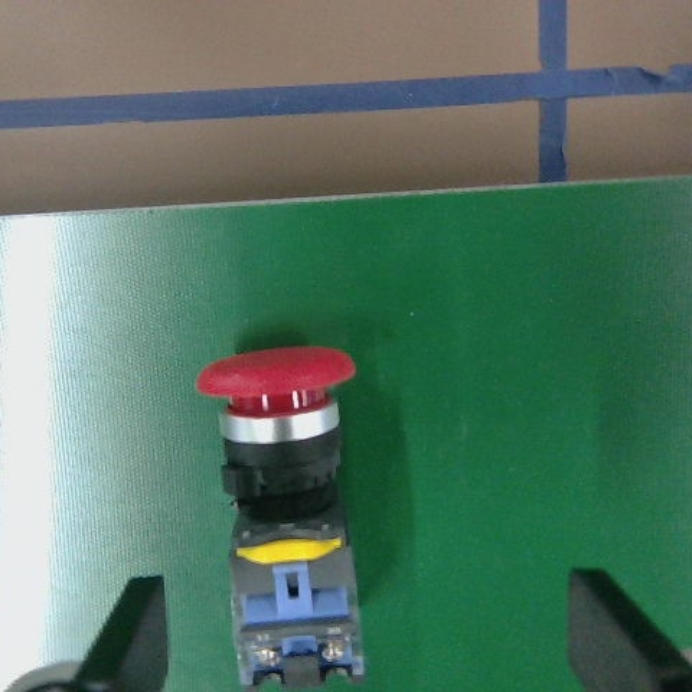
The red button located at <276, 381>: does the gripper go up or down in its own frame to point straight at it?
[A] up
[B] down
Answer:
A
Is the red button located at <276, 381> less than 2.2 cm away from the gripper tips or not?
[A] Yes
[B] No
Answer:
B
